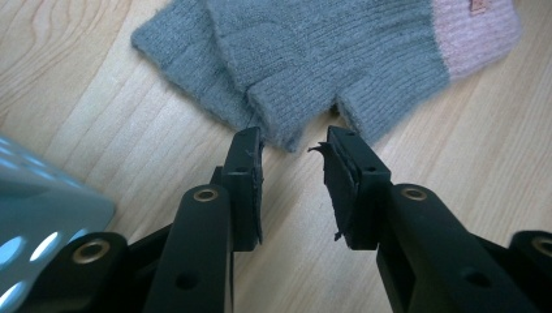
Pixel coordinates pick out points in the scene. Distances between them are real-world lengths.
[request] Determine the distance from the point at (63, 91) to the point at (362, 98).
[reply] 13.7 cm
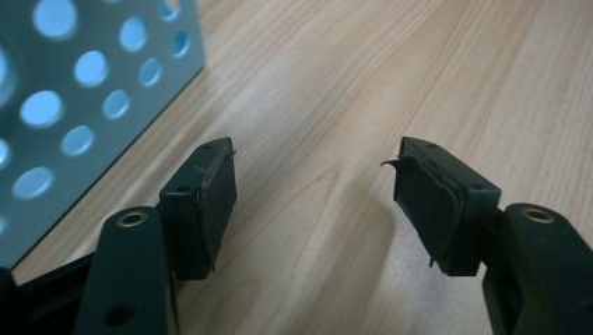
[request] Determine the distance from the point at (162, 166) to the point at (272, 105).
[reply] 4.8 cm
